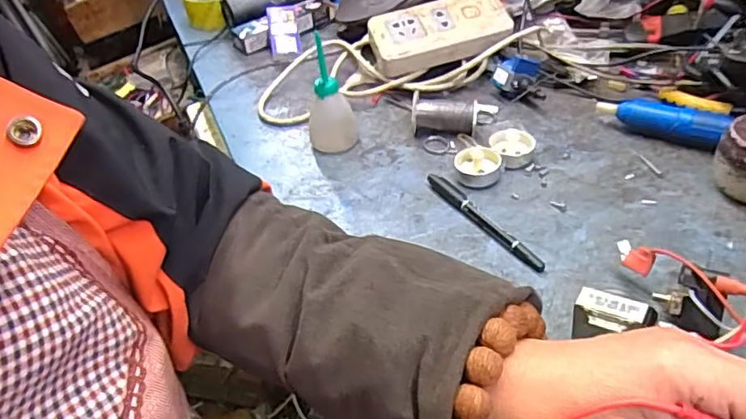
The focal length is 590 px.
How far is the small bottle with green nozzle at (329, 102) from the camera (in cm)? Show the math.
Edges: (317, 32), (317, 151)
Actual size ≈ 11.3 cm
Size in the image = 151 - 32 = 119 px
Distance from the camera = focal length * actual size / size in the image = 590 * 11.3 / 119 = 56.0 cm
